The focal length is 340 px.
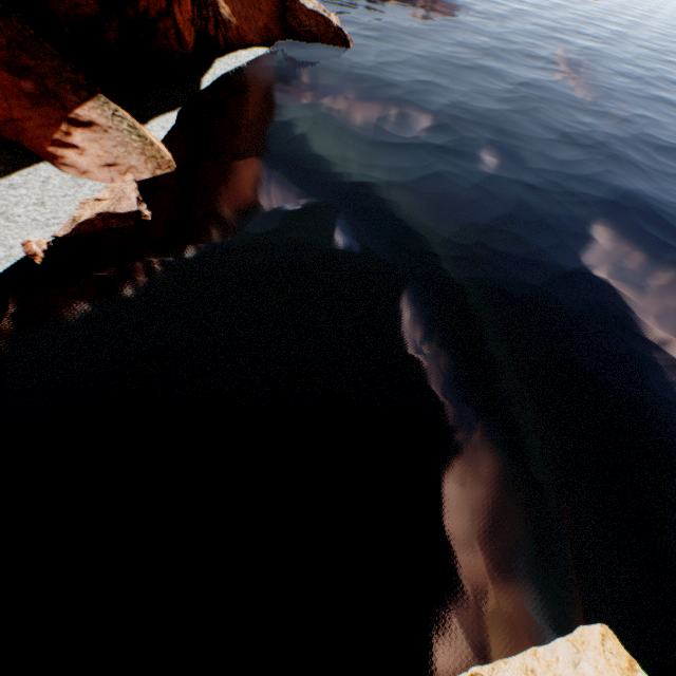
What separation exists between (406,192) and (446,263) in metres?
4.54

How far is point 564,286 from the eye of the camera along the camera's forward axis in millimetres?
12609

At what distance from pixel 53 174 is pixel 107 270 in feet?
14.7

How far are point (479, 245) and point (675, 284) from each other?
8599 millimetres

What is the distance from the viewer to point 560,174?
1873cm

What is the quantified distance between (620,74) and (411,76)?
3153 centimetres

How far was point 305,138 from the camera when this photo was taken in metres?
16.3

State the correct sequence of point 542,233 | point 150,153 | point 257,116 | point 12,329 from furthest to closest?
point 257,116 > point 542,233 > point 150,153 > point 12,329

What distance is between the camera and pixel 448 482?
24.8 ft

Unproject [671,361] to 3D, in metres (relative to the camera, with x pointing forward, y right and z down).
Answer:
(11.13, 10.98, 0.78)

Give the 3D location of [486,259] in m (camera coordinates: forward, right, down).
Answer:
(12.83, 5.63, -2.99)

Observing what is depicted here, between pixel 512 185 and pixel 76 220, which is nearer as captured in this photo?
pixel 76 220

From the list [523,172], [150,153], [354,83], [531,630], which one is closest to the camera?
[531,630]

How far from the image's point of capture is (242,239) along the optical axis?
11258 millimetres

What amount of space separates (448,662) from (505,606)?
1.49 m

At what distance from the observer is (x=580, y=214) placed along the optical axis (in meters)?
16.3

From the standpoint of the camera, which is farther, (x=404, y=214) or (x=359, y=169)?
(x=359, y=169)

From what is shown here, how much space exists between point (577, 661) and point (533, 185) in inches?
735

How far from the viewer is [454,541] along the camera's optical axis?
6.87 meters

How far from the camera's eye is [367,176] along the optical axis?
1502 cm

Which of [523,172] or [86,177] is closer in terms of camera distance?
[86,177]

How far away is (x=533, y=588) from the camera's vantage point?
6.62 meters

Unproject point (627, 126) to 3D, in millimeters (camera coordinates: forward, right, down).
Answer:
(26469, 22705, -16584)
